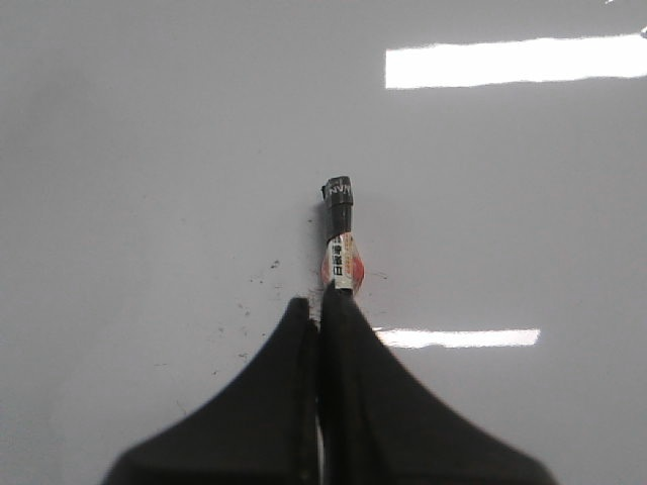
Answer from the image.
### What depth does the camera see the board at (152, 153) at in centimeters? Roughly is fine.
38 cm or so.

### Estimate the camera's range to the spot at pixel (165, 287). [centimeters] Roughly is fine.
The camera is 35 cm from the spot at pixel (165, 287).

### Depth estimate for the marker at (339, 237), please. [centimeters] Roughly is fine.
It's roughly 28 cm from the lens.

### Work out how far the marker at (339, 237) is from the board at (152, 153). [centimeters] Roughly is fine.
Roughly 19 cm.

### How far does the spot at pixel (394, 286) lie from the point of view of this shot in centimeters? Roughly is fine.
It's roughly 35 cm from the lens.

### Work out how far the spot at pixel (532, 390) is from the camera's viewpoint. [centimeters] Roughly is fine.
Roughly 33 cm from the viewpoint.

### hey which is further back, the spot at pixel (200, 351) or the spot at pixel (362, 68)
It's the spot at pixel (362, 68).

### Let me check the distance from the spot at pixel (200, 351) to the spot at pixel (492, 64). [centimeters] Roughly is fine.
Close to 31 cm.

